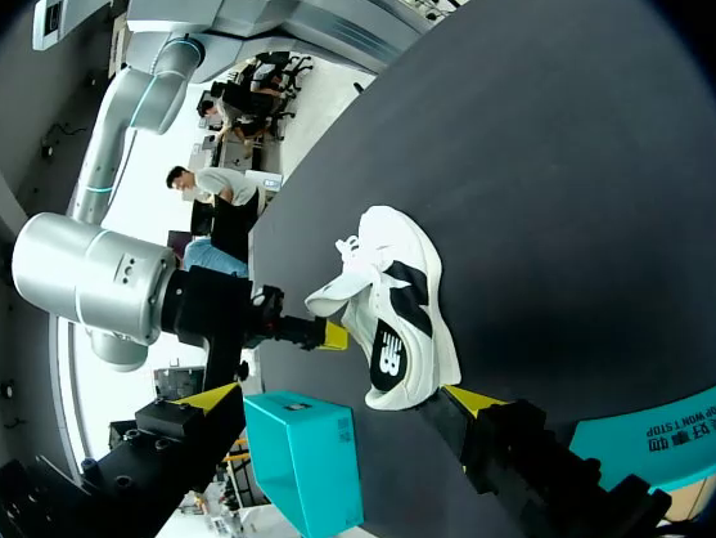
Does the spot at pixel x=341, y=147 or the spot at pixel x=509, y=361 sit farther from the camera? the spot at pixel x=341, y=147
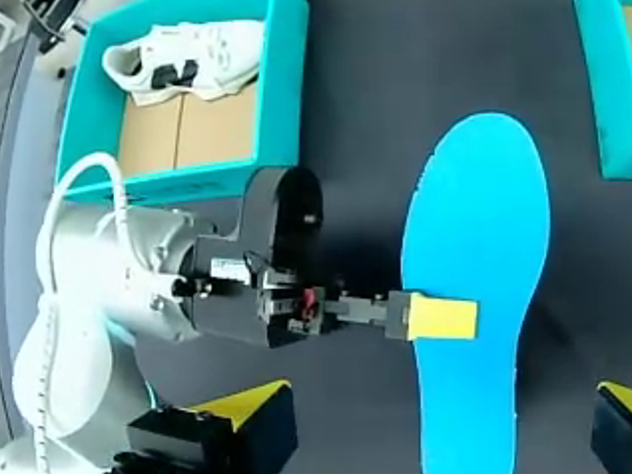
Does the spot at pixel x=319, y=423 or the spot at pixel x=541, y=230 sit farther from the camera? the spot at pixel x=319, y=423
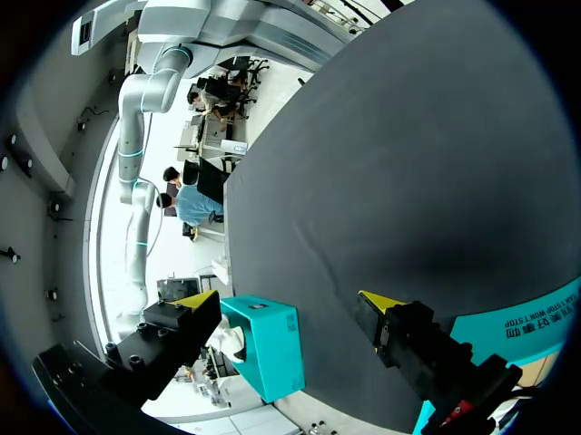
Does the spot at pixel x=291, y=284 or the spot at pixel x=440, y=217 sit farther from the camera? the spot at pixel x=291, y=284
